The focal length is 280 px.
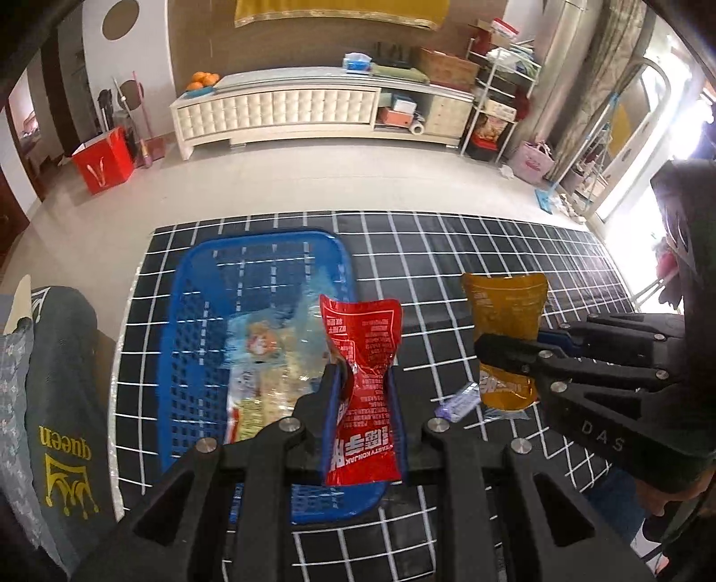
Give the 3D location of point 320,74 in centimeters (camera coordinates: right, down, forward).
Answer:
(-22.1, -118.7, 106.0)

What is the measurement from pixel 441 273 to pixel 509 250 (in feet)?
0.607

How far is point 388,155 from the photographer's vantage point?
1.392m

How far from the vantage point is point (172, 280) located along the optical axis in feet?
1.166

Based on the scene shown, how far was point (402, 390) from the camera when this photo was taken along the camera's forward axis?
0.101 metres

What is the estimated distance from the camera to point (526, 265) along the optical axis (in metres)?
0.472

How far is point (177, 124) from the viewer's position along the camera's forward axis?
1010mm

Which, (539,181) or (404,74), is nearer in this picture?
(404,74)

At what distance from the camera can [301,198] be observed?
1.116m

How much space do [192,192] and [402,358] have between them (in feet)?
4.252

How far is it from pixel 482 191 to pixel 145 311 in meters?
1.585

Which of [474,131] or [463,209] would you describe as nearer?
[463,209]

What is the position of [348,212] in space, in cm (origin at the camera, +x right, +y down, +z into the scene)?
(-2.5, -15.4, 46.6)

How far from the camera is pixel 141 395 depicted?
10.31 inches

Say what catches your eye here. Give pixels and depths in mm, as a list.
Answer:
- red packet (365, 358): 118 mm

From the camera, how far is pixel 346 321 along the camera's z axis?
0.120 m

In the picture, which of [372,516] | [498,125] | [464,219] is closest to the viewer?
[372,516]

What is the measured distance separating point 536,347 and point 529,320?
1.6 cm
